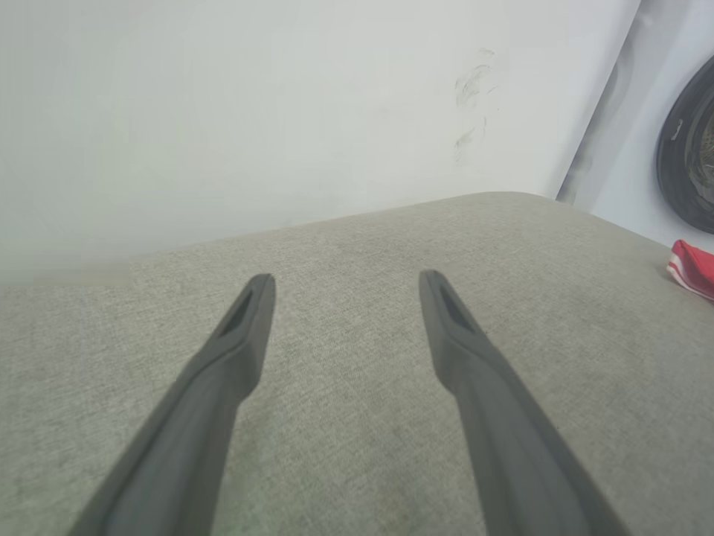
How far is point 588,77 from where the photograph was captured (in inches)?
30.21

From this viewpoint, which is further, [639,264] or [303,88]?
[303,88]

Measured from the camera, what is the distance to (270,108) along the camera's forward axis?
1.436 feet

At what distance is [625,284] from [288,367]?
290 millimetres

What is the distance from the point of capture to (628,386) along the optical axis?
19.6cm

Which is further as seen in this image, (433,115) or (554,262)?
(433,115)

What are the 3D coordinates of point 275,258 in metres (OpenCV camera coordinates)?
(-0.060, -0.007, 0.270)

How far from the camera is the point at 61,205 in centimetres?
36.0

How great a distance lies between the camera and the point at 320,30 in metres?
0.427

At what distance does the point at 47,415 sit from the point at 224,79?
14.35 inches

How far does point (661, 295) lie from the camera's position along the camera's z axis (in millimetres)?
293

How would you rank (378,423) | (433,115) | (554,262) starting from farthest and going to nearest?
(433,115), (554,262), (378,423)

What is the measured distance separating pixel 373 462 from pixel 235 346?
0.312 ft

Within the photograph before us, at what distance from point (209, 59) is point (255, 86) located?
0.056 meters

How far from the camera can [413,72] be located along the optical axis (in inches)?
21.04

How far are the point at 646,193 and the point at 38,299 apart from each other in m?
1.040

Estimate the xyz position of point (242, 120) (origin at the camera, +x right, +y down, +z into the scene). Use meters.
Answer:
(-0.135, -0.174, 0.424)

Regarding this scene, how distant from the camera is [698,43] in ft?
2.100

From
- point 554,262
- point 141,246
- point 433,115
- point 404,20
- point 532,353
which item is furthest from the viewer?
point 433,115

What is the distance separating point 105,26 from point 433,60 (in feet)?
1.397

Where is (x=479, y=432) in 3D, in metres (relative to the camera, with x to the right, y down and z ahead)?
(0.023, 0.031, 0.069)

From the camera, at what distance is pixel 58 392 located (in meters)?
0.154

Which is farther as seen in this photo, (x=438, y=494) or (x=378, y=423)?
(x=378, y=423)
